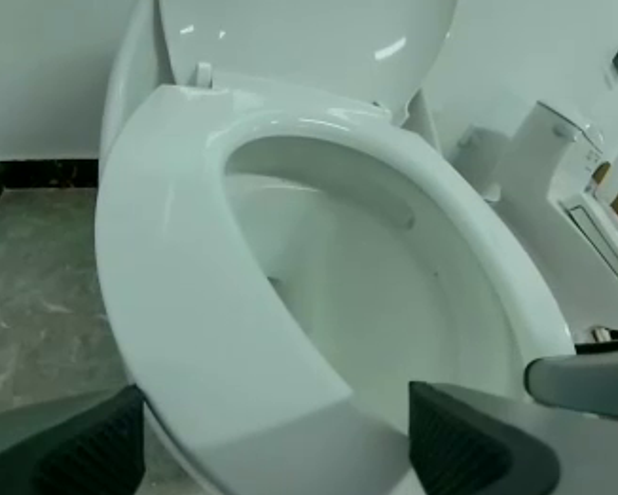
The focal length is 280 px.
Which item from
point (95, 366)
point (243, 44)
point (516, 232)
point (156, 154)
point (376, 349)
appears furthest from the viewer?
point (516, 232)

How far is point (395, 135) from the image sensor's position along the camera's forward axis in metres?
0.346

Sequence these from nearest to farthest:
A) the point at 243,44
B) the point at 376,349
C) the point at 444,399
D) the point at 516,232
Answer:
1. the point at 444,399
2. the point at 243,44
3. the point at 376,349
4. the point at 516,232

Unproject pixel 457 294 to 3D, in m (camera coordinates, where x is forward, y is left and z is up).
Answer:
(0.308, -0.170, -0.053)

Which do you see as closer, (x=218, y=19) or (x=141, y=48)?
(x=141, y=48)

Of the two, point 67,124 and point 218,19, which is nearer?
point 218,19

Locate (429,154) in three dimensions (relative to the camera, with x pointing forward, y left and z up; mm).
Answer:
(351, -157, 120)

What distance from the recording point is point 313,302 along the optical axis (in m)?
0.428

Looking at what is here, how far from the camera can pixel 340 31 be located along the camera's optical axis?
302 mm

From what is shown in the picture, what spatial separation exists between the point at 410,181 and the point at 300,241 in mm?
177

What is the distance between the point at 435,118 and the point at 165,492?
1138mm

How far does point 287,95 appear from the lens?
0.294m

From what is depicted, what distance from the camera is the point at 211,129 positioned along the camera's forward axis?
0.712 ft

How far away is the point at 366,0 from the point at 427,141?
0.661 feet

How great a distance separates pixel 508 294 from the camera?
0.244 metres

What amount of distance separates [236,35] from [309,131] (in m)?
0.138

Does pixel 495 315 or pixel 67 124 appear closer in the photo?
pixel 495 315

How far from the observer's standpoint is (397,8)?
0.301 meters

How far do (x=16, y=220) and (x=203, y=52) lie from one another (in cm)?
68.7

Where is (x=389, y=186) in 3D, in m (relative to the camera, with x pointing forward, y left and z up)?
(0.370, -0.107, 0.080)

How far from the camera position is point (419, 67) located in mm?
353

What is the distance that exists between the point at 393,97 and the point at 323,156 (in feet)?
0.501

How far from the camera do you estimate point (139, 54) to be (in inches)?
8.47
